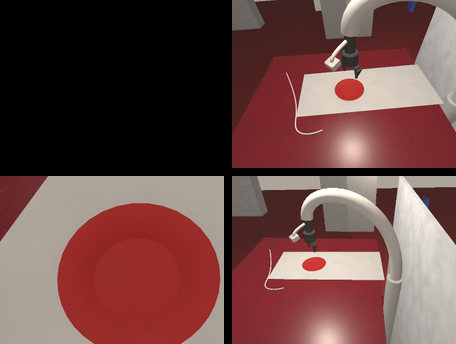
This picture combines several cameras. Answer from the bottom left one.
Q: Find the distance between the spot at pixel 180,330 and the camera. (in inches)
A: 9.5
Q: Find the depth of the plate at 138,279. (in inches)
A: 9.4
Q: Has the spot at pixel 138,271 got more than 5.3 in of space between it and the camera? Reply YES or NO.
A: YES
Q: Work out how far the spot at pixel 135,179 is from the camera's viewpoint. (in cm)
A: 21.7
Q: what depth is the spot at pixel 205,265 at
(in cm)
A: 22.2
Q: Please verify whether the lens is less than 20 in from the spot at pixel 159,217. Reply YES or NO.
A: YES
